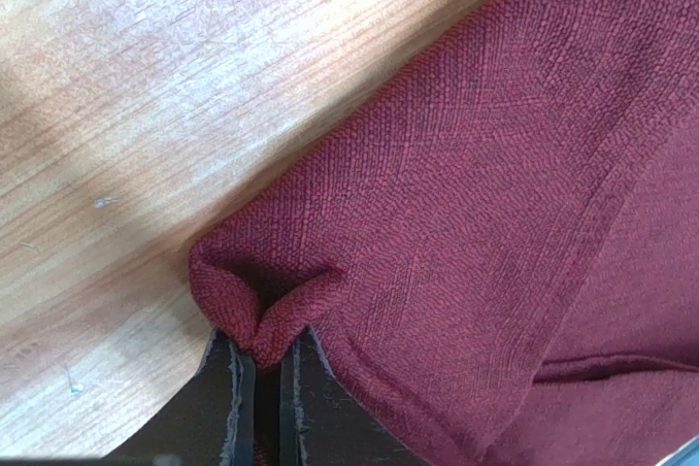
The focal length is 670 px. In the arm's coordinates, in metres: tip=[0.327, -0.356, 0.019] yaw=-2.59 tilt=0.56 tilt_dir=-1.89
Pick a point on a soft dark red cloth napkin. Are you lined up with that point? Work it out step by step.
Soft dark red cloth napkin: pixel (540, 239)
Spot straight below the gripper: (258, 318)
Gap right in the picture ≈ 0.082 m
Gap up in the picture ≈ 0.004 m
Picture right, in the arm's axes = (cos(yaw), sin(yaw)) = (cos(-2.59), sin(-2.59)) = (-0.852, -0.524)
Picture up, in the arm's axes = (-sin(yaw), cos(yaw)) = (0.524, -0.852)
Move = gap right × picture right + gap up × picture up = 0.082 × (-0.852, -0.524) + 0.004 × (0.524, -0.852) = (-0.068, -0.046) m
Target = tip + move = (0.327, -0.356) + (-0.068, -0.046) = (0.259, -0.402) m
Distance to move = √((-0.068)² + (-0.046)²) = 0.082 m
Lined up (within 0.02 m)? 0.082 ≥ 0.02, so no
